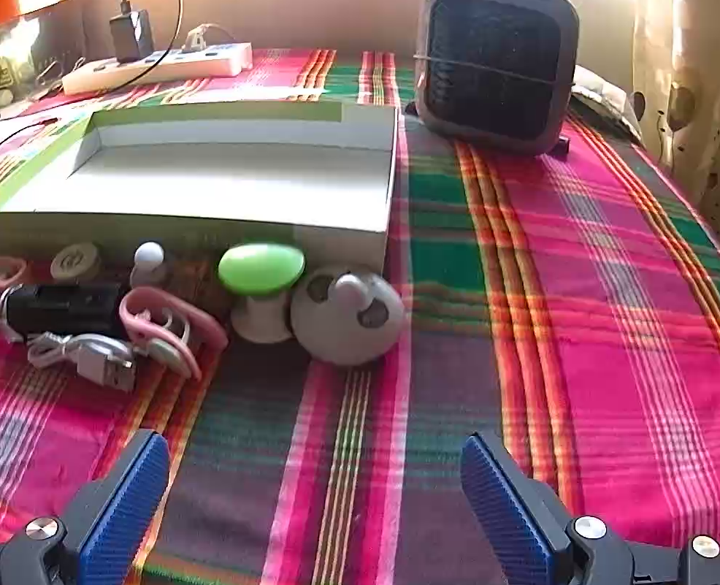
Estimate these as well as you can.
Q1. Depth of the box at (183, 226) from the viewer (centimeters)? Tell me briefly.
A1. Measured from the camera, the box at (183, 226) is 18.3 cm away.

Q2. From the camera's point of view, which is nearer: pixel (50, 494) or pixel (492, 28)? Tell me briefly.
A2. Between pixel (50, 494) and pixel (492, 28), the one closer to the camera is pixel (50, 494).

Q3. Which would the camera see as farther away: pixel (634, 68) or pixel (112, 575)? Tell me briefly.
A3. Of pixel (634, 68) and pixel (112, 575), the more distant from the viewpoint is pixel (634, 68).

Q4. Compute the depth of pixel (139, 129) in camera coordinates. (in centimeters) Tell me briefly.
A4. Pixel (139, 129) sits 30.4 cm from the camera.

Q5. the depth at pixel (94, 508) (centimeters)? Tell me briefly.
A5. Pixel (94, 508) has a depth from the camera of 6.8 cm.

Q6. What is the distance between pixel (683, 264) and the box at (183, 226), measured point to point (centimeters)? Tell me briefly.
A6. Between pixel (683, 264) and the box at (183, 226), the distance is 29.6 cm.

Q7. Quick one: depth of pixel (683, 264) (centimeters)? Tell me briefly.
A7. The depth of pixel (683, 264) is 24.1 cm.

